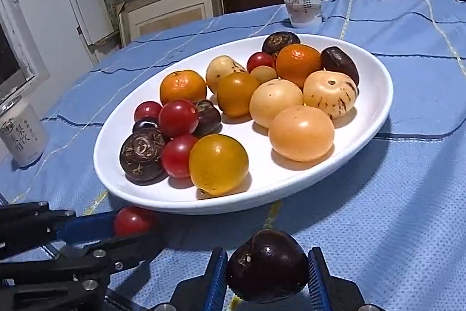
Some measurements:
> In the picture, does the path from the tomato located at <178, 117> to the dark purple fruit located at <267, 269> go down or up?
down
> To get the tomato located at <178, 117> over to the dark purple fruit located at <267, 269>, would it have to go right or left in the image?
right
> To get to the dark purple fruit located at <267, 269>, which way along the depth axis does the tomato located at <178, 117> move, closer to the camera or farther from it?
closer
